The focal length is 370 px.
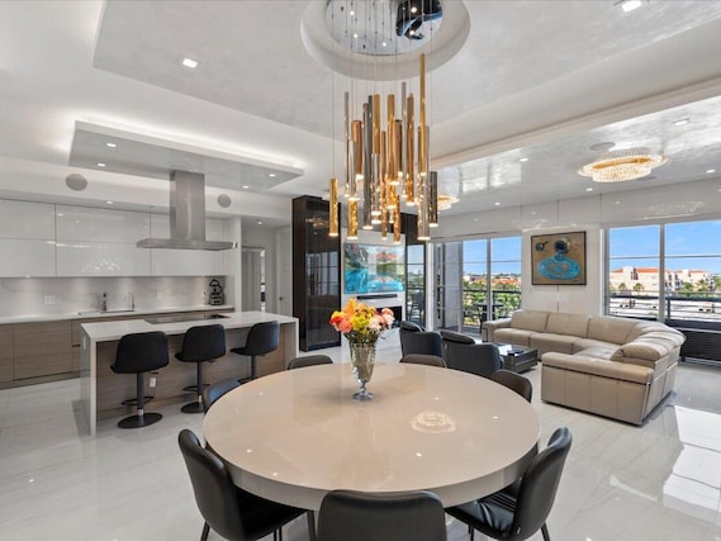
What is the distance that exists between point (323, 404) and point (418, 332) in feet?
11.0

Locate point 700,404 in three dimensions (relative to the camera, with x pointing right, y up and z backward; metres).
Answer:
(3.99, -1.57, -4.24)

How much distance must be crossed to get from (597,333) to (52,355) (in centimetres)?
845

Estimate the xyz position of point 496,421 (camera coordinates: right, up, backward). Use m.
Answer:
(0.68, -0.75, -1.83)

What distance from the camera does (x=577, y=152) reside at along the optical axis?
4.25 m

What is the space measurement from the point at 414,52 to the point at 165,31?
5.20 ft

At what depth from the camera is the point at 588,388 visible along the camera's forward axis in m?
4.00

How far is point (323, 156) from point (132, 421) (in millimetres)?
3754

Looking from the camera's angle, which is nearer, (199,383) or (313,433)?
(313,433)

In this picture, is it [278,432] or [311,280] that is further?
[311,280]

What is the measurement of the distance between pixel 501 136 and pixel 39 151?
5607mm

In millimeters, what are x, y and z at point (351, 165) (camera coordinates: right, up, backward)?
(-67, 846, -2985)

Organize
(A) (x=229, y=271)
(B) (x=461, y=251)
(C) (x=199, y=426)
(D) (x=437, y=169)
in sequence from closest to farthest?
(C) (x=199, y=426) < (D) (x=437, y=169) < (A) (x=229, y=271) < (B) (x=461, y=251)

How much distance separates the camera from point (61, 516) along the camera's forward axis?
2446 millimetres

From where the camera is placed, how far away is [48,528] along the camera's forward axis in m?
2.32

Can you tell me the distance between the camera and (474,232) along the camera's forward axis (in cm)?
894

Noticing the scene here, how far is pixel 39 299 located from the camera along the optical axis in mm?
5818

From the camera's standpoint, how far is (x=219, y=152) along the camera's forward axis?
14.4 ft

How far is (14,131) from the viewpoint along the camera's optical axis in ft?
13.3

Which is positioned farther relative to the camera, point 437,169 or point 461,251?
point 461,251

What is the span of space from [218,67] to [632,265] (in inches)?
296

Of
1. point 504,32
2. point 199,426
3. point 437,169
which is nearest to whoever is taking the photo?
point 504,32

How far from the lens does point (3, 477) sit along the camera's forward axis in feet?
9.60
